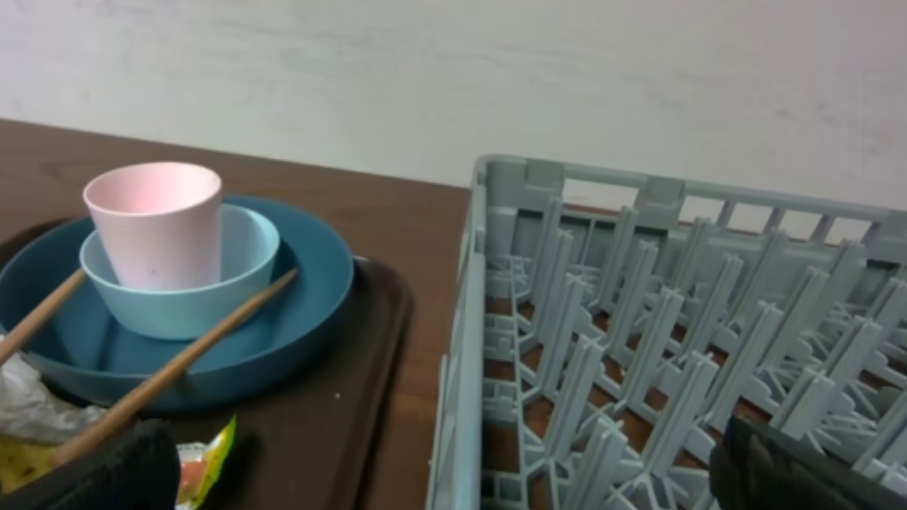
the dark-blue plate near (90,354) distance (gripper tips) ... 0.31 meters
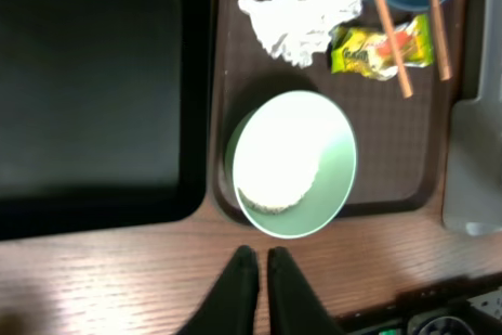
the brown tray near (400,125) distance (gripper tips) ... 0.35 meters
